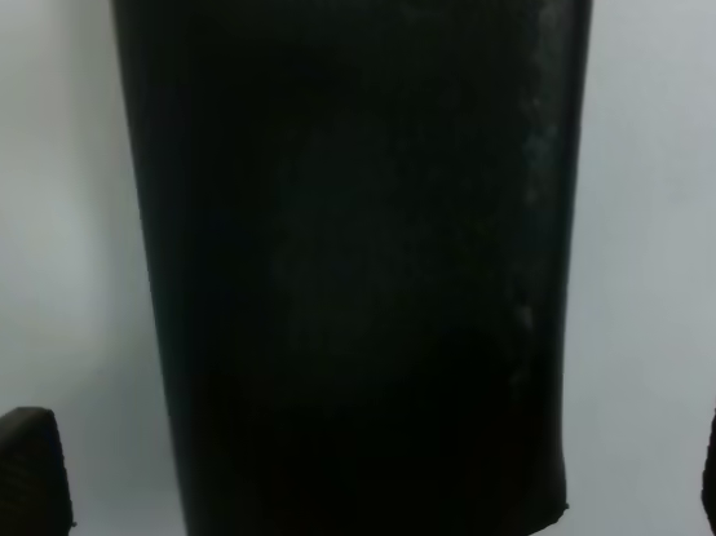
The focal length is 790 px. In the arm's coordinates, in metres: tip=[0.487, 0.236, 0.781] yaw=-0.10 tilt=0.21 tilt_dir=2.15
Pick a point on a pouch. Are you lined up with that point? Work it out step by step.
Pouch: pixel (357, 273)
Going straight down, the gripper lands at: (389, 433)
Error right in the image ≈ -0.004 m
Error up in the image ≈ 0.028 m
Image right, in the arm's axes = (cos(yaw), sin(yaw)) = (cos(-0.10), sin(-0.10)) = (0.995, -0.100)
Image up, in the arm's axes = (-sin(yaw), cos(yaw)) = (0.100, 0.995)
Move = error right × image right + error up × image up = -0.004 × (0.995, -0.100) + 0.028 × (0.100, 0.995) = (-0.001, 0.028) m
Goal = tip + move = (0.487, 0.236) + (-0.001, 0.028) = (0.486, 0.264) m
Length of the move = √((-0.001)² + 0.028²) = 0.028 m
Lined up (within 0.02 m)? 0.028 ≥ 0.02, so no
